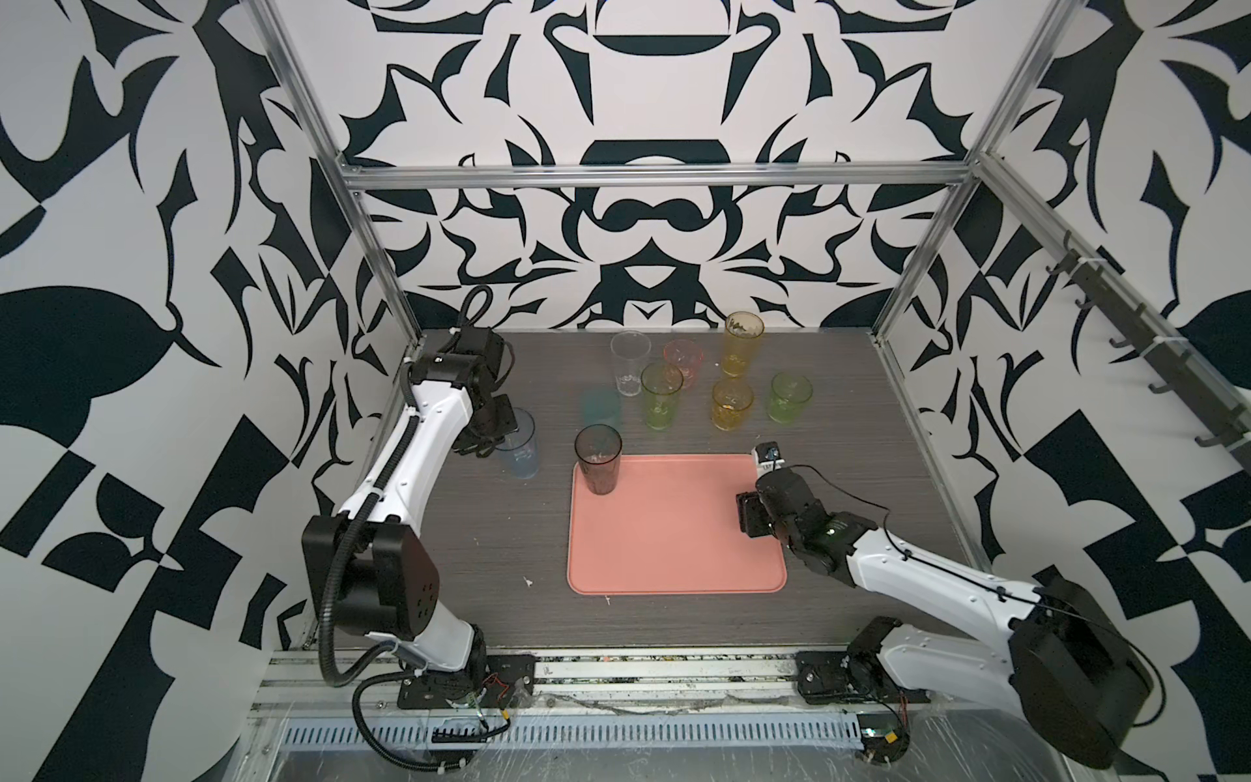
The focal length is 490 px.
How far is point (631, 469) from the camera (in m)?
1.00
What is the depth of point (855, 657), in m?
0.68
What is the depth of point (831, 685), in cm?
74.4
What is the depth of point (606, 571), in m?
0.86
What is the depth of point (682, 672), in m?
0.77
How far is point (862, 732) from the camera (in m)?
0.73
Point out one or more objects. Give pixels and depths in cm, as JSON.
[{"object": "clear glass", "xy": [630, 359], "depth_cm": 104.5}, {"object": "dark smoky glass", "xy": [599, 448], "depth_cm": 87.6}, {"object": "pink tray", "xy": [669, 524], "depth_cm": 93.6}, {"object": "pink glass", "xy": [687, 363], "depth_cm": 116.0}, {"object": "small circuit board", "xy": [883, 738], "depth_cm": 71.7}, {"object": "short amber glass", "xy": [728, 394], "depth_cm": 101.2}]
